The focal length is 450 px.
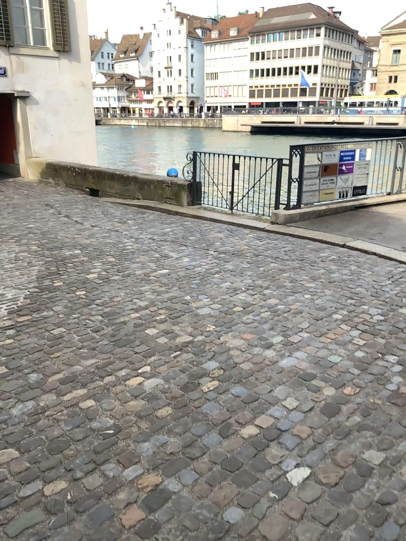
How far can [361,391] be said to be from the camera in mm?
2562

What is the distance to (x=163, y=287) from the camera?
4.19 metres

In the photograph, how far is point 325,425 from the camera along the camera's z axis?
2.27 meters

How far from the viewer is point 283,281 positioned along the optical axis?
438cm

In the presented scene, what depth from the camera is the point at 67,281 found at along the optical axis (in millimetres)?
4348

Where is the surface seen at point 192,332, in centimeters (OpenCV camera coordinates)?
(-7, 49, 330)

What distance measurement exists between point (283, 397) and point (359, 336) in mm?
1030

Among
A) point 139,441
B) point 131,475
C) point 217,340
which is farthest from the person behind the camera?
point 217,340

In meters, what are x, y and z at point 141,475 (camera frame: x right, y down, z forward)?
(-0.26, 0.90, 1.93)

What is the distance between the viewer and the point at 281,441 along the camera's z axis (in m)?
2.15

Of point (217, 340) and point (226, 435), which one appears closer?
point (226, 435)

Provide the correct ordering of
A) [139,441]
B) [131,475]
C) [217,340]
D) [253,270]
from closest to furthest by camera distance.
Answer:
[131,475], [139,441], [217,340], [253,270]

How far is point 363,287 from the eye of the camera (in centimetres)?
421

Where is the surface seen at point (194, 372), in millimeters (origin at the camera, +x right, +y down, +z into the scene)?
(-46, 657, 2758)

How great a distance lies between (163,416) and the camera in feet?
7.64

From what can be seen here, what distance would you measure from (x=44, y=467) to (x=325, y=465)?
1242mm

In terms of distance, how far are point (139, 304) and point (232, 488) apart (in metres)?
2.12

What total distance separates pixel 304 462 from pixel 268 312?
5.57 ft

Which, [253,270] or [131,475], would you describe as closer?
[131,475]

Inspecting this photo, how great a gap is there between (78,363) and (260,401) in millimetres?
1171

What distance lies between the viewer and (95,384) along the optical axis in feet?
8.57

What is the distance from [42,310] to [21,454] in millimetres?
1729
